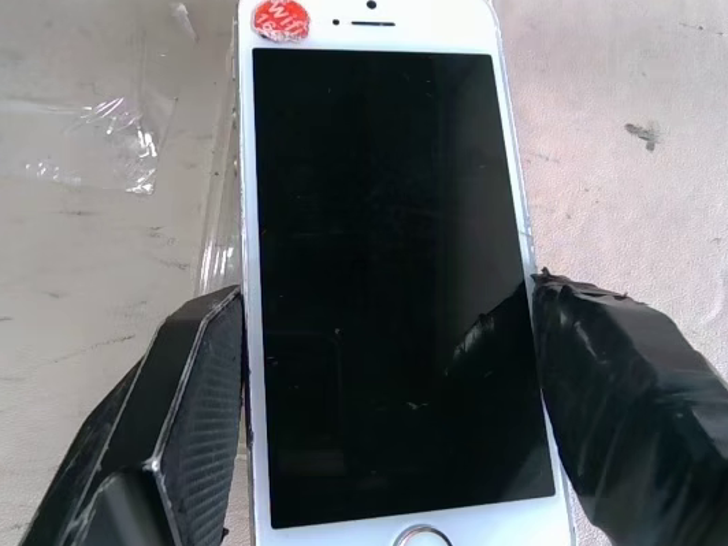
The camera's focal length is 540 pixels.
Input: distance camera the phone located at 386,271
(Unit: meters) No need to be exact. Answer in a sentence.
Output: Looking through the camera, the phone located at 386,271 is about 0.10 m away.
Input: The spot at pixel 442,114 is how far from the camera? (Unit: meters) No need to be exact. Answer in a sentence.
Output: In this image, the depth of the spot at pixel 442,114 is roughly 0.11 m.
Input: depth of the spot at pixel 277,143
(Unit: meters) No need to be exact. Answer in a sentence.
Output: The camera is separated from the spot at pixel 277,143 by 0.10 m.
Input: Please identify which of the spot at pixel 181,22 and the spot at pixel 405,512 is nearest the camera. Answer in a sentence.
Output: Between the spot at pixel 181,22 and the spot at pixel 405,512, the one closer to the camera is the spot at pixel 405,512.
